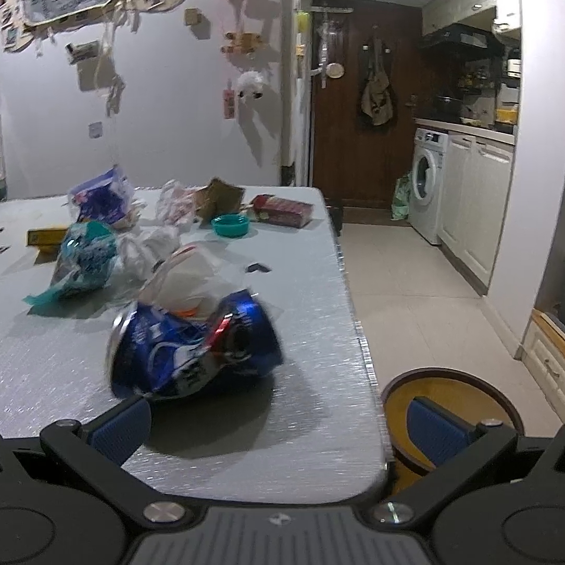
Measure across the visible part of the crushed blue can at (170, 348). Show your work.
Physical span ≈ 9.6 cm
Endpoints: (107, 357), (276, 335)
Span in pixels = sqrt((276 - 107)^2 + (357 - 335)^2) = 170 px
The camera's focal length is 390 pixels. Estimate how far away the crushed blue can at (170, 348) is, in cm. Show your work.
Distance = focal length * physical span / span in pixels = 390 * 9.6 / 170 = 22.0 cm
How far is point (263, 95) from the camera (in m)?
1.122
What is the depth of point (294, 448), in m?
0.202
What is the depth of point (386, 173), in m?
3.148
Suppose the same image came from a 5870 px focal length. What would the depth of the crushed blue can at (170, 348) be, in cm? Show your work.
Distance = focal length * physical span / span in pixels = 5870 * 9.6 / 170 = 331.5 cm
